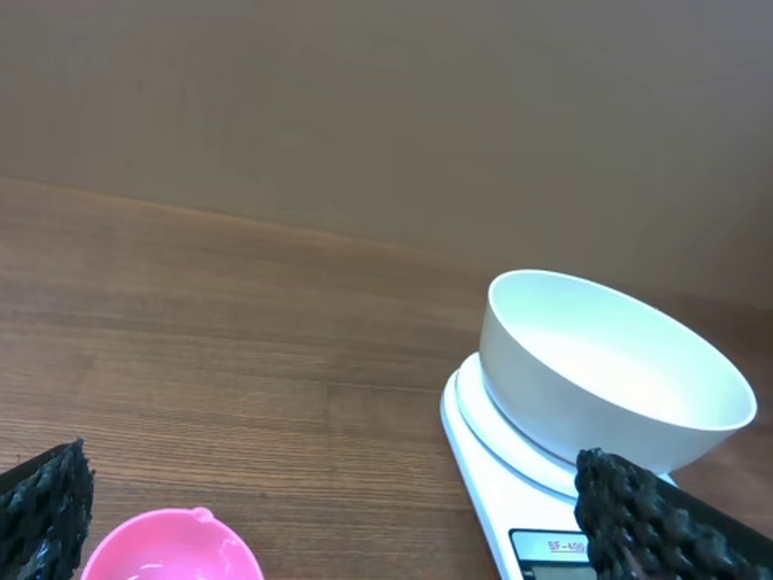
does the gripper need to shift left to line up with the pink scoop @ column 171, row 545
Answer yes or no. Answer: Yes.
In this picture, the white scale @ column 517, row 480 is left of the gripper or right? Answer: Right.
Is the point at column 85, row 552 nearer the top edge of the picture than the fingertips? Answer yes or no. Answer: No.
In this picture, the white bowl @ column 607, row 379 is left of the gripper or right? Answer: Right.
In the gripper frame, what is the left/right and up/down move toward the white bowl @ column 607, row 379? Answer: Right by 199 mm, down by 161 mm.
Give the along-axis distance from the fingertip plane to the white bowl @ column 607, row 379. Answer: ~254 mm.
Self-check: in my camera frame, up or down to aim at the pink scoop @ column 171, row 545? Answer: Down.
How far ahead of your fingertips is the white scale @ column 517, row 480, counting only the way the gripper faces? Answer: ~160 mm.
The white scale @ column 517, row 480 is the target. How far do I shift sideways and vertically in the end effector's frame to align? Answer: Right by 104 mm, down by 168 mm.
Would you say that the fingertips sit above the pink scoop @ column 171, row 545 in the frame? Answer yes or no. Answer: Yes.
